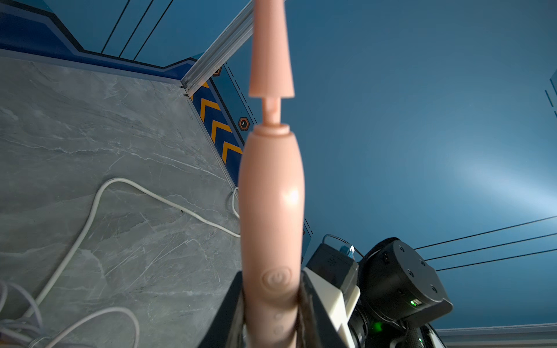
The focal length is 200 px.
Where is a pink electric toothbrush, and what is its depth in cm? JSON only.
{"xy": [277, 249], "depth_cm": 6.2}
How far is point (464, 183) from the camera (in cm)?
47.1
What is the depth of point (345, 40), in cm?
49.0
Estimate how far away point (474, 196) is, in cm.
46.9
